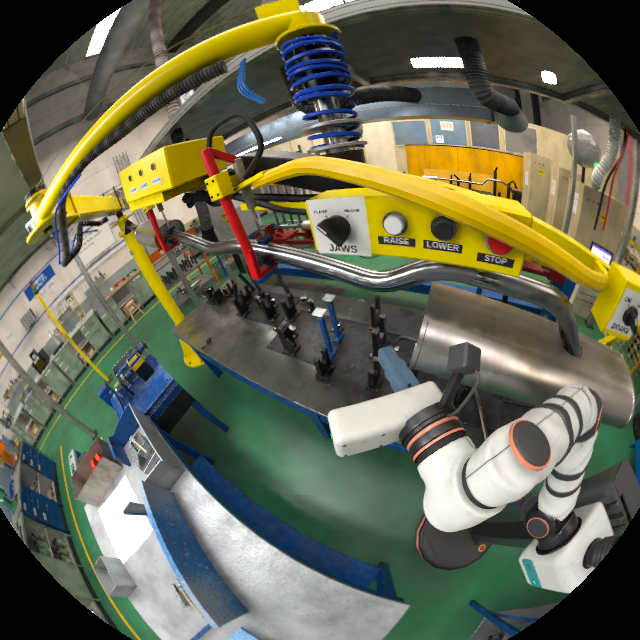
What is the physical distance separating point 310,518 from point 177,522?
93.6 cm

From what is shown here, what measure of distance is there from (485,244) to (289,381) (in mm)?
1089

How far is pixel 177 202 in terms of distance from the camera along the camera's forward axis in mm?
4921

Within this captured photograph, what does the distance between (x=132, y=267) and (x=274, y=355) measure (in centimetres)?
576.6

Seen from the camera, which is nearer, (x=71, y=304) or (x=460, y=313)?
(x=460, y=313)

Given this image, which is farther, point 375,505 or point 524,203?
point 524,203

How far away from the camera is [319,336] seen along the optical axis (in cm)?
132.9

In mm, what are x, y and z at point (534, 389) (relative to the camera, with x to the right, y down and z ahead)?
(423, 137, 280)

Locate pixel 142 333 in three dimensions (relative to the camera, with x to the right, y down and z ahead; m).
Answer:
(-3.521, 0.268, 3.454)

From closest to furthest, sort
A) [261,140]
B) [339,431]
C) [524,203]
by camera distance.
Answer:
[339,431]
[261,140]
[524,203]

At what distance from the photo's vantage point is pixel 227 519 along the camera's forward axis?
0.604 meters

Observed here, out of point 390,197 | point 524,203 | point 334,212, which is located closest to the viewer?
point 390,197

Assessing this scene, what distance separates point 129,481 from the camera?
709mm

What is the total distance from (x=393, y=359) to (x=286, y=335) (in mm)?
938

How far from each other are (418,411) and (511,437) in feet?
0.364

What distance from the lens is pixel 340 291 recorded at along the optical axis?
2942mm

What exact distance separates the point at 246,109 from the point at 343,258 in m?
2.718

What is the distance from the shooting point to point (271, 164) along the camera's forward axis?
0.427 m

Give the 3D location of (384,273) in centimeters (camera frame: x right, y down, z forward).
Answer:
(13.6, -9.8, 45.3)

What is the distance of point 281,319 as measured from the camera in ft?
5.017

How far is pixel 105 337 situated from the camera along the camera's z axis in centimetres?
350.0

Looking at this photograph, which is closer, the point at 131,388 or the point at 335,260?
the point at 335,260

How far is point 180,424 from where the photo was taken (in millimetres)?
1850
